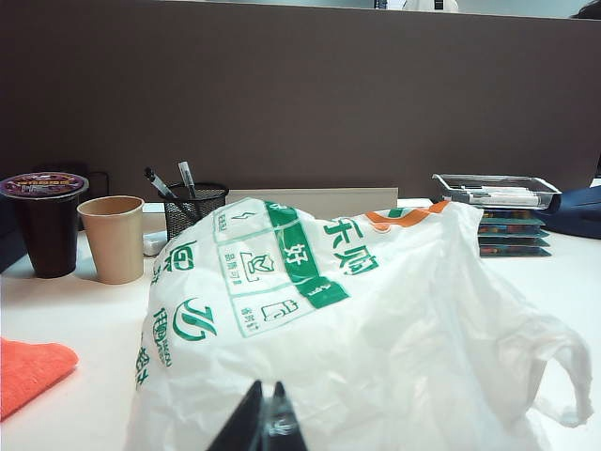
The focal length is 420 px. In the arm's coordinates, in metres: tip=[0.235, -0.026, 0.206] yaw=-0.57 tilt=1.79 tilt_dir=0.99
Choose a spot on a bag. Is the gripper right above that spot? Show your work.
Bag: pixel (399, 347)
Going straight down, the gripper lands: below the picture
Error right in the picture: about 0.064 m
Error up in the picture: about 0.153 m
Picture right, in the arm's axes = (cos(yaw), sin(yaw)) = (cos(-0.57), sin(-0.57)) = (0.842, -0.540)
Picture up, in the arm's axes = (-sin(yaw), cos(yaw)) = (0.540, 0.842)
Move = error right * picture right + error up * picture up = 0.064 * (0.842, -0.540) + 0.153 * (0.540, 0.842) = (0.137, 0.094) m
Goal = tip + move = (0.235, -0.026) + (0.137, 0.094) = (0.372, 0.068) m
Length of the move = sqrt(0.137^2 + 0.094^2) = 0.166 m
Lined up (within 0.02 m)? 0.166 >= 0.02, so no
